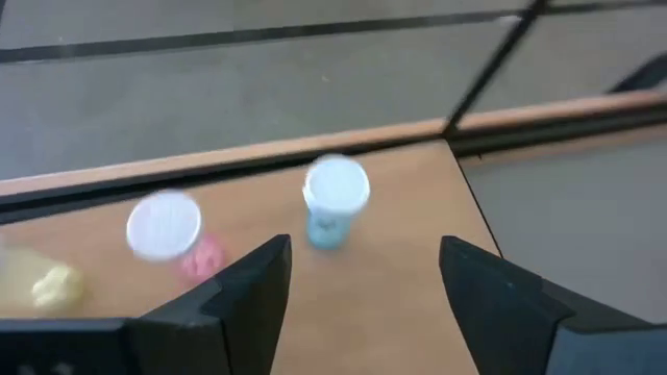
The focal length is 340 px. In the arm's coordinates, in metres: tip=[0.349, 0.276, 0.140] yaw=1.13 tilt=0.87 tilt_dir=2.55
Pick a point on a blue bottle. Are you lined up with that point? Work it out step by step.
Blue bottle: pixel (334, 203)
Going straight down, the gripper lands at: (330, 299)
Error right in the picture ≈ -0.009 m
Error up in the picture ≈ 0.026 m
Picture right, in the arm's axes = (cos(yaw), sin(yaw)) = (cos(1.13), sin(1.13)) = (0.427, 0.904)
Picture up, in the arm's axes = (-sin(yaw), cos(yaw)) = (-0.904, 0.427)
Move = error right × picture right + error up × picture up = -0.009 × (0.427, 0.904) + 0.026 × (-0.904, 0.427) = (-0.027, 0.003) m
Goal = tip + move = (0.349, 0.276) + (-0.027, 0.003) = (0.322, 0.279) m
Distance to move = √((-0.027)² + 0.003²) = 0.027 m
Lined up (within 0.02 m)? 0.027 ≥ 0.02, so no
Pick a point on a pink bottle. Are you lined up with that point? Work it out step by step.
Pink bottle: pixel (171, 234)
Going straight down, the gripper lands at: (330, 299)
Error right in the picture ≈ -0.068 m
Error up in the picture ≈ 0.009 m
Picture right, in the arm's axes = (cos(yaw), sin(yaw)) = (cos(1.13), sin(1.13)) = (0.427, 0.904)
Picture up, in the arm's axes = (-sin(yaw), cos(yaw)) = (-0.904, 0.427)
Move = error right × picture right + error up × picture up = -0.068 × (0.427, 0.904) + 0.009 × (-0.904, 0.427) = (-0.037, -0.058) m
Goal = tip + move = (0.349, 0.276) + (-0.037, -0.058) = (0.312, 0.218) m
Distance to move = √((-0.037)² + (-0.058)²) = 0.069 m
Lined up (within 0.02 m)? 0.069 ≥ 0.02, so no
